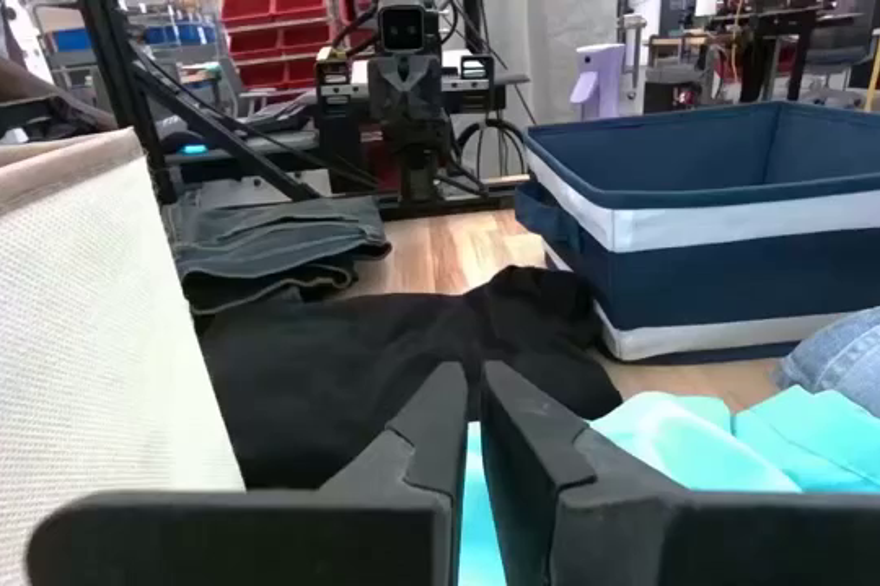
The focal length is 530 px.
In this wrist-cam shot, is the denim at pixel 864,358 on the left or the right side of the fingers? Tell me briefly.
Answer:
My answer: right.
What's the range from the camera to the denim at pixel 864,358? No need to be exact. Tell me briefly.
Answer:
About 10 inches from the camera.
